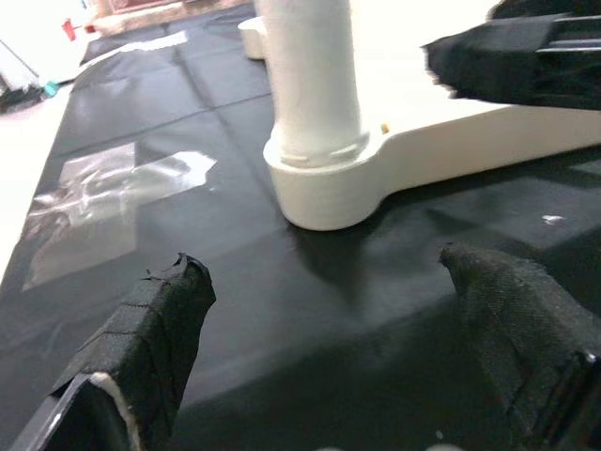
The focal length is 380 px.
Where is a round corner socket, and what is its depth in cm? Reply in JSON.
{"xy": [334, 196], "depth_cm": 17.3}
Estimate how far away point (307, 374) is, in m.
0.136
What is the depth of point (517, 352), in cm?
7.2
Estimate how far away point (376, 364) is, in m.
0.137
